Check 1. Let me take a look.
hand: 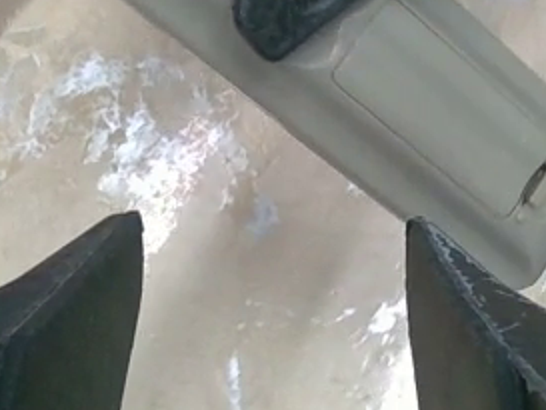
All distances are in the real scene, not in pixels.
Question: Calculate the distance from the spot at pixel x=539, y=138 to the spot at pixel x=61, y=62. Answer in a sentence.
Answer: The straight-line distance between the spot at pixel x=539, y=138 and the spot at pixel x=61, y=62 is 24.4 cm.

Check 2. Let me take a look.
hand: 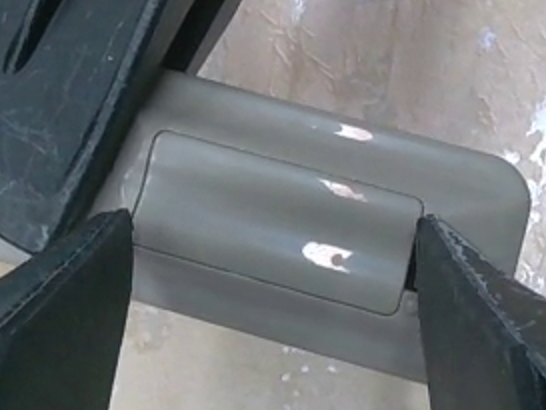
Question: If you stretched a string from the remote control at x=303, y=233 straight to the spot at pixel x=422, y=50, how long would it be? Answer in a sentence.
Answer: The straight-line distance between the remote control at x=303, y=233 and the spot at pixel x=422, y=50 is 17.5 cm.

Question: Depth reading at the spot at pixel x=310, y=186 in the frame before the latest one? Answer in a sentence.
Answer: From the lens, the spot at pixel x=310, y=186 in the frame before the latest one is about 35.1 cm away.

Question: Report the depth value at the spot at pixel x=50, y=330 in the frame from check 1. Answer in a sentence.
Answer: The distance between the camera and the spot at pixel x=50, y=330 in the frame from check 1 comes out to 9.9 cm.

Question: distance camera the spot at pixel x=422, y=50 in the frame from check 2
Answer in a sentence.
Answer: The spot at pixel x=422, y=50 in the frame from check 2 is at a depth of 30.2 cm.

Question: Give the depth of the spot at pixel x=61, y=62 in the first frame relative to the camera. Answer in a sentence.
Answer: In camera coordinates, the spot at pixel x=61, y=62 in the first frame has a depth of 35.6 cm.

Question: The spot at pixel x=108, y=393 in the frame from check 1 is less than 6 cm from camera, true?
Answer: no

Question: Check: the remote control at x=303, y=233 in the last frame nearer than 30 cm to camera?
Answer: yes

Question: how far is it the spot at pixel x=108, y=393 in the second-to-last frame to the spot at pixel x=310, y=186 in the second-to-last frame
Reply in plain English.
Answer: Straight-line distance, the spot at pixel x=108, y=393 in the second-to-last frame to the spot at pixel x=310, y=186 in the second-to-last frame: 22.9 cm.

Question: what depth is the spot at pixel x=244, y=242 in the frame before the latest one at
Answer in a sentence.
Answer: The z-distance from the camera to the spot at pixel x=244, y=242 in the frame before the latest one is 34.4 cm.

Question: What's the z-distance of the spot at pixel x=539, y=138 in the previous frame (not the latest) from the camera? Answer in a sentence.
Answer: The distance between the lens and the spot at pixel x=539, y=138 in the previous frame (not the latest) is 17.7 cm.

